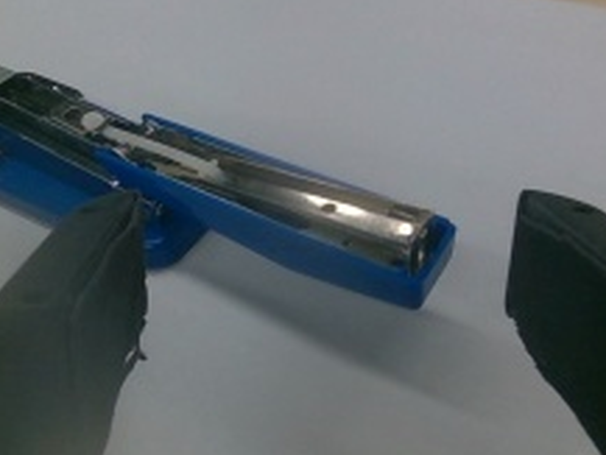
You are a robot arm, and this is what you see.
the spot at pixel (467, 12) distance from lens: 30.4 cm
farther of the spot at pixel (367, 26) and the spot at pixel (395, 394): the spot at pixel (367, 26)
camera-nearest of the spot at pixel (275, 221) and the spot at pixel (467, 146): the spot at pixel (275, 221)
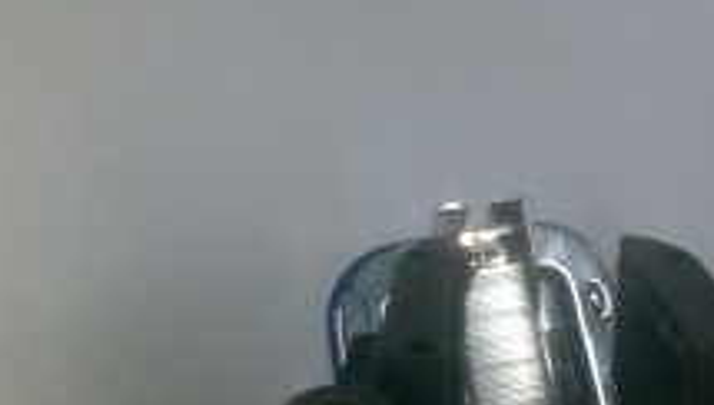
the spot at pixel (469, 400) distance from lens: 10.2 cm
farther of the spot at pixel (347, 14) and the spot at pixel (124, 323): the spot at pixel (347, 14)
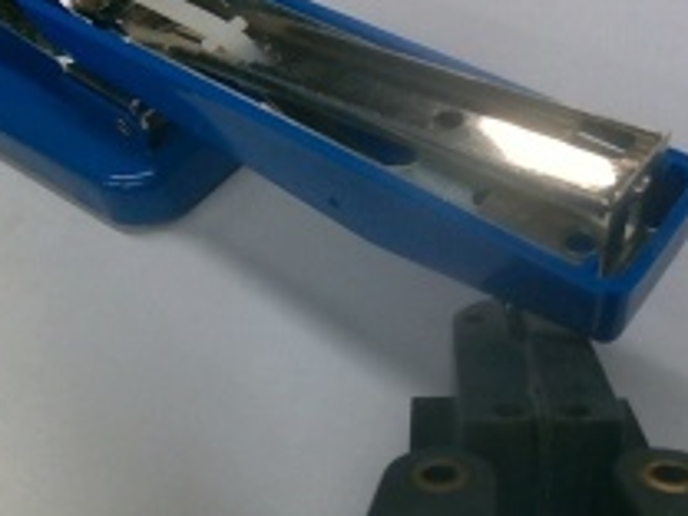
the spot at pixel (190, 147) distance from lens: 13.6 cm
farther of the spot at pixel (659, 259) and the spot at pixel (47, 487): the spot at pixel (47, 487)
